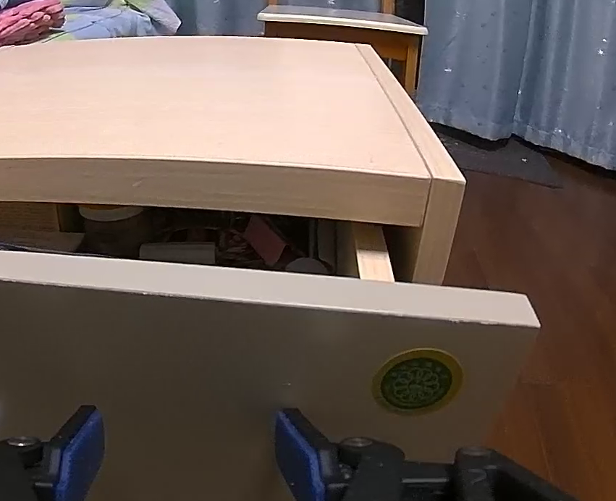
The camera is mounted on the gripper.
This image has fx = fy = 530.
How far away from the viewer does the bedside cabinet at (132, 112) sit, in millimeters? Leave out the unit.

296

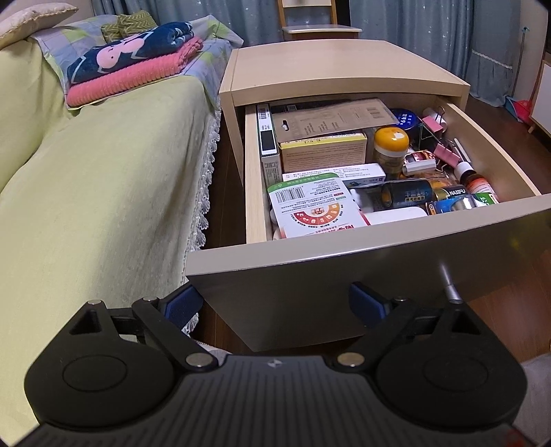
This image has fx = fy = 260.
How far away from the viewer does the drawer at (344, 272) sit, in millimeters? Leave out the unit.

125

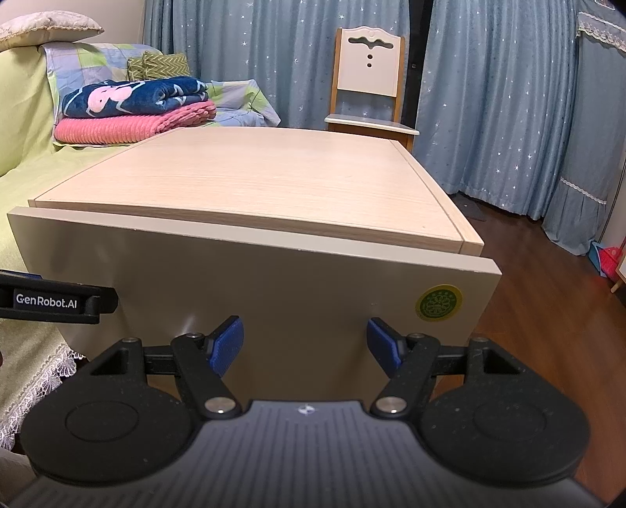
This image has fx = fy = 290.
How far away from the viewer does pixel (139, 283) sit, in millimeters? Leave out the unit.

157

